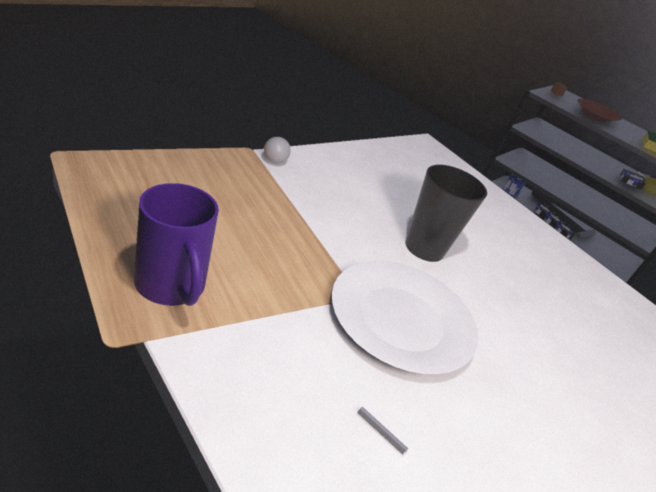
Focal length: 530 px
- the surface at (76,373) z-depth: 59.2 in
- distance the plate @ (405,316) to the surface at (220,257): 8.6 in
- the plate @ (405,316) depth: 23.8 in
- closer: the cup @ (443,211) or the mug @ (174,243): the mug
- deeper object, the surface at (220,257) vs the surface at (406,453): the surface at (220,257)
